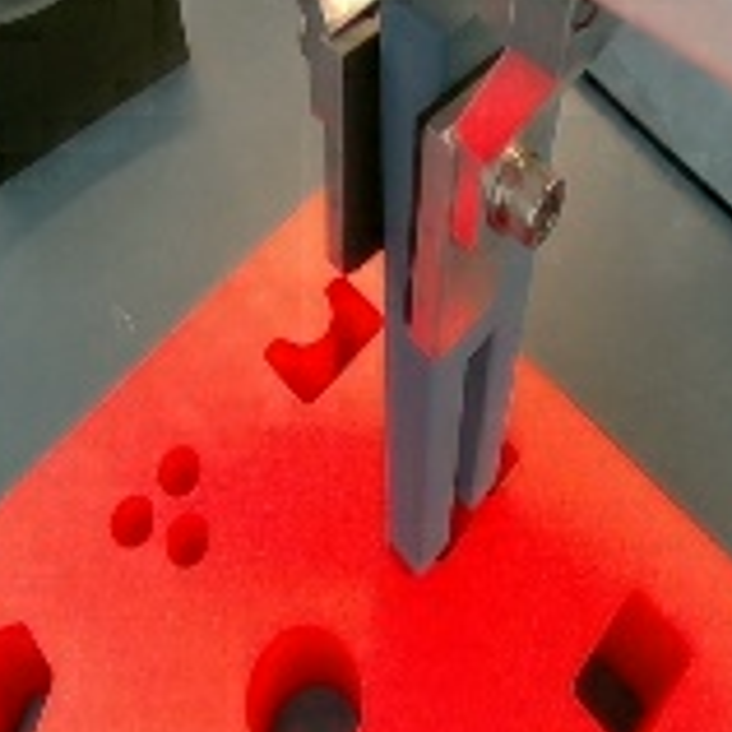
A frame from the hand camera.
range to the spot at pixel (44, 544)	23.9cm
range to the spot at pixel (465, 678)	21.8cm
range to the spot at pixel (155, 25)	39.6cm
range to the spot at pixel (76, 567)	23.5cm
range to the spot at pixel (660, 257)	35.4cm
